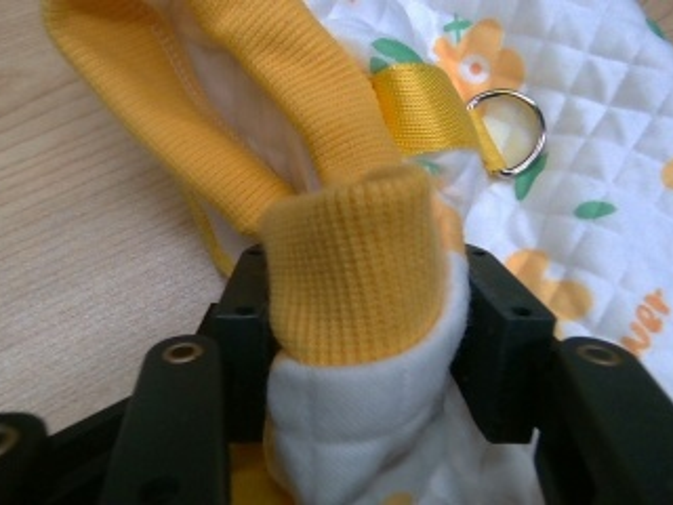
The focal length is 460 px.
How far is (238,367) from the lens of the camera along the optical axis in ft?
0.233

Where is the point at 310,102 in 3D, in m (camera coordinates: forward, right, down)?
(0.074, -0.004, -0.024)

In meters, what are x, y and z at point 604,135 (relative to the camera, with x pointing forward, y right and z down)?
(0.117, 0.067, -0.029)

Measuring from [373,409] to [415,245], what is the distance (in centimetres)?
2.4

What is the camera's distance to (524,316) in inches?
2.88

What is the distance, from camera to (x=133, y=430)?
5.2 centimetres

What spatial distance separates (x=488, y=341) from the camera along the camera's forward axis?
0.247ft

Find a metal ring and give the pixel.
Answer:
(510, 129)

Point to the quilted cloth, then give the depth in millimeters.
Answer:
[608,135], 117 millimeters

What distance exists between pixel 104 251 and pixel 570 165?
11.9 cm

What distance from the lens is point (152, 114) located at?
83 millimetres

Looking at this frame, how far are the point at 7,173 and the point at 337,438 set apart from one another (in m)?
0.108

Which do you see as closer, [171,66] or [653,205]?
[171,66]

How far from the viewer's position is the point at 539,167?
122 millimetres

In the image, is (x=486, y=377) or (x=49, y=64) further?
(x=49, y=64)

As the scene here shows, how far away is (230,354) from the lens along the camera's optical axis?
71 mm

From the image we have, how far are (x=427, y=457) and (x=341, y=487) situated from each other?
2.1cm

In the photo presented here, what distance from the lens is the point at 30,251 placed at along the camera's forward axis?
0.351ft

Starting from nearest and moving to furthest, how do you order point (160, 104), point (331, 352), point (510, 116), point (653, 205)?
point (331, 352) → point (160, 104) → point (653, 205) → point (510, 116)
